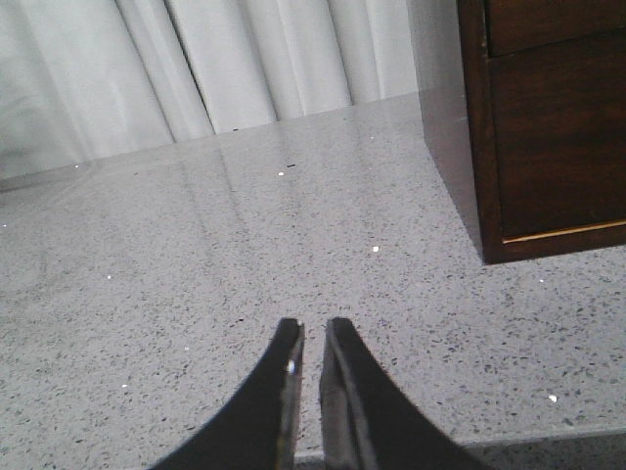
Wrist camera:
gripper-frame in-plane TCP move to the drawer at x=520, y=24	9.9 centimeters to the right and 7.5 centimeters up
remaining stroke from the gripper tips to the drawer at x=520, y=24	14.4 centimeters
